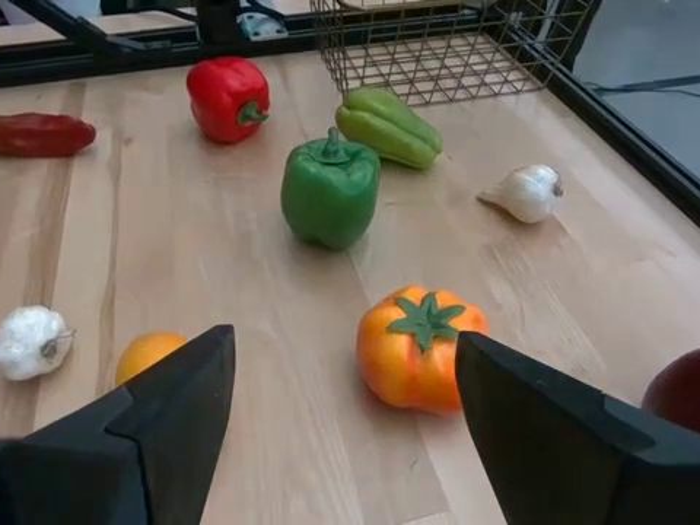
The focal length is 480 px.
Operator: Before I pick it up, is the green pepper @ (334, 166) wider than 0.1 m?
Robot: no
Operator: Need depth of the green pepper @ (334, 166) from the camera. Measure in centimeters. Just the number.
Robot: 34
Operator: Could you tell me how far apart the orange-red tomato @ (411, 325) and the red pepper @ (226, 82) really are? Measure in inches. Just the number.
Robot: 12
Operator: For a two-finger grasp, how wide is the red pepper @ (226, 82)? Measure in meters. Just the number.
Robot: 0.08
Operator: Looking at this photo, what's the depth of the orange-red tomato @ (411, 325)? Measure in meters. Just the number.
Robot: 0.27
